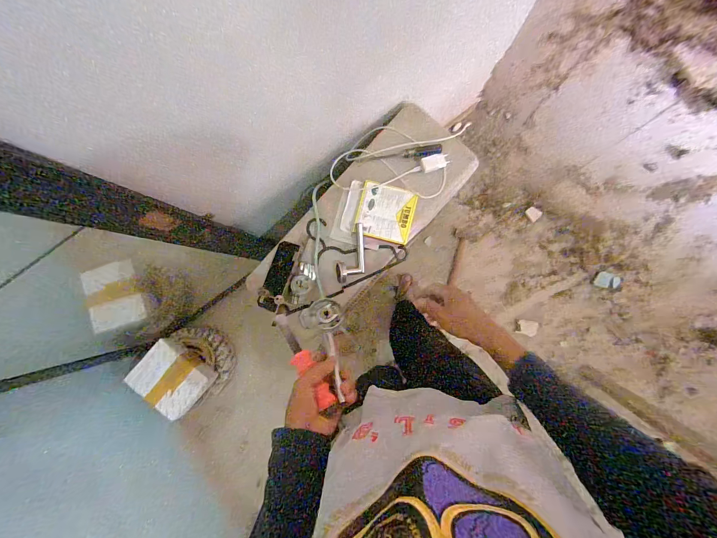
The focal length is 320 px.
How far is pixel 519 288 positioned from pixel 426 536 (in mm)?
1171

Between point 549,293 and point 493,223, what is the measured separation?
340mm

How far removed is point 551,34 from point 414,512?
1691 mm

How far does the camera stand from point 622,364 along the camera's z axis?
1117 mm

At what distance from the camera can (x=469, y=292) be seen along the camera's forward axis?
1221 mm

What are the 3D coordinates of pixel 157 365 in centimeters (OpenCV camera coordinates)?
(-68.5, 32.8, 107.3)

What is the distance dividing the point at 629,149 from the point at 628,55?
1.226 feet

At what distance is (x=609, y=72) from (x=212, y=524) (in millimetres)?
2257

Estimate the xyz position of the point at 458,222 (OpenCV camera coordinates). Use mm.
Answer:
(392, -183, 1241)

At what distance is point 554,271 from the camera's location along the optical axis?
4.008ft

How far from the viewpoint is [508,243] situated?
1242 millimetres

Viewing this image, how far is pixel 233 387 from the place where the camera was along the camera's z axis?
3.984 feet

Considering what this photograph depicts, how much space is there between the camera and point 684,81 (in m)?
1.18

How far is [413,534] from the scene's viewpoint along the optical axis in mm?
210

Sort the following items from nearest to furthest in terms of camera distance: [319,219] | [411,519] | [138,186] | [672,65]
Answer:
[411,519], [138,186], [319,219], [672,65]

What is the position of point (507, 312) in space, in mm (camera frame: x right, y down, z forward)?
(564, 166, 1193)

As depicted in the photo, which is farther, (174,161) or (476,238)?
(476,238)

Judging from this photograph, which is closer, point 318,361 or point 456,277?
point 318,361

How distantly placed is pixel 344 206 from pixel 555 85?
107.7 centimetres

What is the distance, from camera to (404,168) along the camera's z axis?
2.571 ft

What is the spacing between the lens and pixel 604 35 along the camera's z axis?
126.4cm

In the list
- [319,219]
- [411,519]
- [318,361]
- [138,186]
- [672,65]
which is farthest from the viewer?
[672,65]

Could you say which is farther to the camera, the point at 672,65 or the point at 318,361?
the point at 672,65
